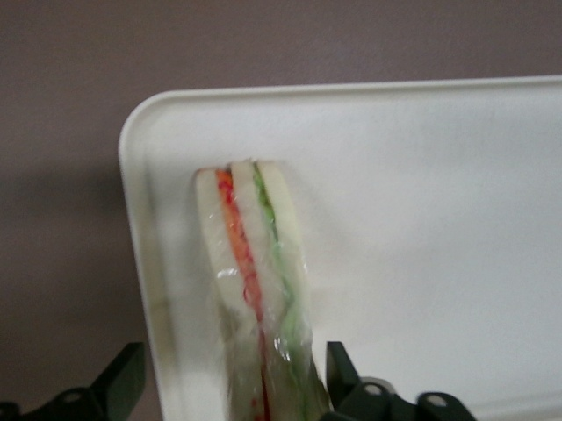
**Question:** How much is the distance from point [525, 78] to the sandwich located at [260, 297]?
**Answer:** Roughly 8.8 inches

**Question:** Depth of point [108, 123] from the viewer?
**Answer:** Roughly 7.7 inches

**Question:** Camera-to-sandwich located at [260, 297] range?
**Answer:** Roughly 5.8 inches

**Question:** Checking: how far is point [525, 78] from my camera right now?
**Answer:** Roughly 8.8 inches

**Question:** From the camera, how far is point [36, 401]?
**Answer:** Roughly 8.9 inches

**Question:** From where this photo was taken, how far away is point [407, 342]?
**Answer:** Roughly 10.0 inches

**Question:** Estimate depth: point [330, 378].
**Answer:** Roughly 5.4 inches

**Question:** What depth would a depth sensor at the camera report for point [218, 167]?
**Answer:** Roughly 8.2 inches

